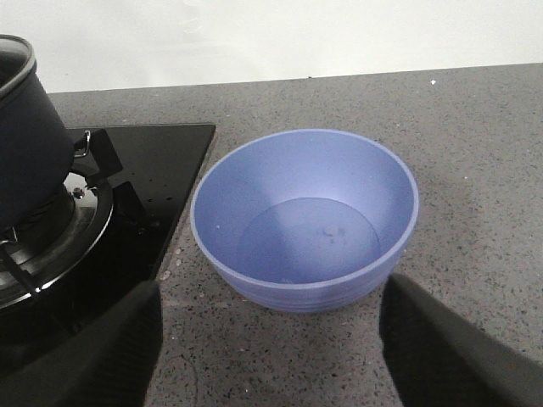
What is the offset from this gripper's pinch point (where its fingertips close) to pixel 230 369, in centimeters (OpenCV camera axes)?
(-2.9, 8.1, 15.3)

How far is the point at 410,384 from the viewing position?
9.6 centimetres

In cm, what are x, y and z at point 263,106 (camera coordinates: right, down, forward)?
(-1.4, -10.8, 51.0)

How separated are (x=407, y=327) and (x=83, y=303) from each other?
0.946 ft

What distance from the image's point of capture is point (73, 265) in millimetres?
341

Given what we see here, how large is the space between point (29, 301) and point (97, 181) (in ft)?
0.425

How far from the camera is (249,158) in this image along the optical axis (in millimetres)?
324

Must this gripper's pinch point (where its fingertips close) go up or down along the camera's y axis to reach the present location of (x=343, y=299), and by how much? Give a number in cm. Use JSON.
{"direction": "down", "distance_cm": 2.8}

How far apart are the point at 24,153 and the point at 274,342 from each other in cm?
21.5

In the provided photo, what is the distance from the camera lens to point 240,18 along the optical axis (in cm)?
51.2

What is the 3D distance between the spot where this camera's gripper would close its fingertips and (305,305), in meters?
0.126

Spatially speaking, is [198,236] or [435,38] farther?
[435,38]

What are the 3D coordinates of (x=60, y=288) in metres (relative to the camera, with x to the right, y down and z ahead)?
(-0.170, 0.075, 0.332)

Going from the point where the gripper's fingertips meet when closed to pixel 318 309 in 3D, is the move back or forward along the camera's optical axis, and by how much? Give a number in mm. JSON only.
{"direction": "forward", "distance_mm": 129}

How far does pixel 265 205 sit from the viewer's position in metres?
0.341

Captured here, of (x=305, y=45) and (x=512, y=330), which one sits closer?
(x=512, y=330)

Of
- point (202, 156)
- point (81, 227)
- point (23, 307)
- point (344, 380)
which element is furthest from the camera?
point (202, 156)

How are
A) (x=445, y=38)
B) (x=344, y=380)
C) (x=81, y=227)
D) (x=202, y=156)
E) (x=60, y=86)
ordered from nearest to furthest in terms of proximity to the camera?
(x=344, y=380) → (x=81, y=227) → (x=202, y=156) → (x=445, y=38) → (x=60, y=86)

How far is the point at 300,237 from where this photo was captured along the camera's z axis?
1.082ft

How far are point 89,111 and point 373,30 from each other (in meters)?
0.379

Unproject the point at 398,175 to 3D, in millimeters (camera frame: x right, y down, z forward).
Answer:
(86, -14, 288)

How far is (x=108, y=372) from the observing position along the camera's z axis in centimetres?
7.8

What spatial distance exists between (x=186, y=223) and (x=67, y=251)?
9.9cm

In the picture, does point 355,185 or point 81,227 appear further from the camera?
point 81,227

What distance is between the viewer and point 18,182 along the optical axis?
0.950ft

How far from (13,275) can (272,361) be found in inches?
7.81

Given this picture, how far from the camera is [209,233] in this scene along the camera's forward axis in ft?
0.932
